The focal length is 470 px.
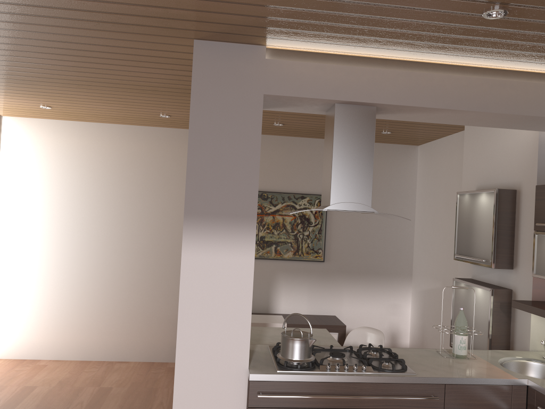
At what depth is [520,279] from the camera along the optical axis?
11.3 feet

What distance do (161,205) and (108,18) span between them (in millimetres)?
3255

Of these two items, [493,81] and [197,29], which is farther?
[493,81]

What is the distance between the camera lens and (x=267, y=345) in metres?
3.10

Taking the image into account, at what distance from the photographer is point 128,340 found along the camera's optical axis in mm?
5389

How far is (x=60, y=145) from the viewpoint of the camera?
210 inches

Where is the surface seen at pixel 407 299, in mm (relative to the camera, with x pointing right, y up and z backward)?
(1647, -1155, -5740)

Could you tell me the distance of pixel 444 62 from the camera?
2.74m

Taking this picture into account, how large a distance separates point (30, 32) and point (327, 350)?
8.43 feet

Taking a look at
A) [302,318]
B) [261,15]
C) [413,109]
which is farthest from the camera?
[302,318]

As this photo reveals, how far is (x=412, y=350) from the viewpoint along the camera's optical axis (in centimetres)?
317

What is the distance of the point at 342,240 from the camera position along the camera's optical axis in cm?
567

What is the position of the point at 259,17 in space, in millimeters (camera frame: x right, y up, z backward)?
(-60, 894, -2256)

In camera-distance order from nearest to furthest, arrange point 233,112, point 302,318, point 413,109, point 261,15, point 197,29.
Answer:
point 261,15 → point 197,29 → point 233,112 → point 413,109 → point 302,318

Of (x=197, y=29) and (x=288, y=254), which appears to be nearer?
(x=197, y=29)

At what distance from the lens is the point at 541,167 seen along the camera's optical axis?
334cm

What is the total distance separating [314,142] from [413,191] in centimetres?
136

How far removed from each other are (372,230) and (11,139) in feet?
14.0

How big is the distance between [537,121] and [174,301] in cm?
409

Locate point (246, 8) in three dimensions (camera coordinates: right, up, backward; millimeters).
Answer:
(-121, 900, -2165)

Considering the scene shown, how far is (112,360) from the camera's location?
5.37 m

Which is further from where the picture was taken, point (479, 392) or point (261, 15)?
point (479, 392)

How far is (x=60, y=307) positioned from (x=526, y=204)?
4.78 metres
